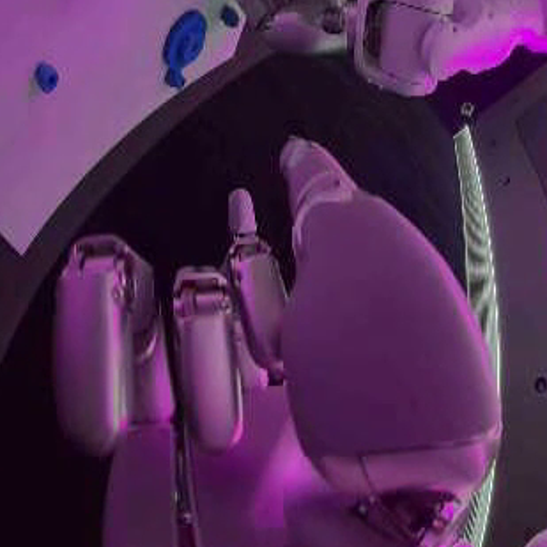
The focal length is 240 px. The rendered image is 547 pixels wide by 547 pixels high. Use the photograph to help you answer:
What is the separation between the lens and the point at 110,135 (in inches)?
8.65

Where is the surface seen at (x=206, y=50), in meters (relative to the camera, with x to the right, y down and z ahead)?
(-0.105, -0.251, 0.275)

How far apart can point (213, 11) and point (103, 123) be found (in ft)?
0.56

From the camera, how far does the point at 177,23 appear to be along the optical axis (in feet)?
0.61

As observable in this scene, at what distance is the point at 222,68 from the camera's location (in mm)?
383

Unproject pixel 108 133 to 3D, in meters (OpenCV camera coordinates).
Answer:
(-0.189, -0.118, 0.215)

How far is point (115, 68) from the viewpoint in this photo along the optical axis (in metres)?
0.16

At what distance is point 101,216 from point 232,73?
354mm

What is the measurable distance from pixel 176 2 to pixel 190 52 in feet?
0.18

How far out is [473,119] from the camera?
5.749 feet

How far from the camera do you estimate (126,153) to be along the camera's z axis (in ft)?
0.94

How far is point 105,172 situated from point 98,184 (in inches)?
0.64

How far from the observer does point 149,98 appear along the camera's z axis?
242 mm

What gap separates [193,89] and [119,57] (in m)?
0.21

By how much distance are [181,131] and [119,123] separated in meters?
0.21

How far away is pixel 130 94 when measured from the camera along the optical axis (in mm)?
207

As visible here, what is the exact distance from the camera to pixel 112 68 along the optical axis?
159mm

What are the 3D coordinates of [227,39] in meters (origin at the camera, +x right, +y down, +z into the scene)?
(-0.082, -0.290, 0.300)
